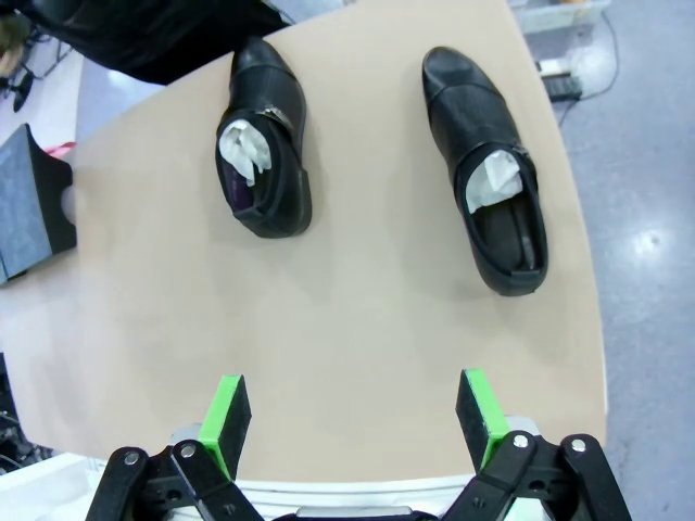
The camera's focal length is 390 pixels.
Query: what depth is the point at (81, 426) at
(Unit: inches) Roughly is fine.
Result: 24 in
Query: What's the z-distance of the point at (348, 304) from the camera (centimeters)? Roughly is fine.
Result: 44 cm
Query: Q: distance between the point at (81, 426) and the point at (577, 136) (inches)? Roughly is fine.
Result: 63 in
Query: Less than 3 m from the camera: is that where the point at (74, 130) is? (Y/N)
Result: Y
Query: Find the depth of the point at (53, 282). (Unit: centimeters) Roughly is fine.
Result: 61 cm
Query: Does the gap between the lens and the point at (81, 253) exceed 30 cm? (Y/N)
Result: Y
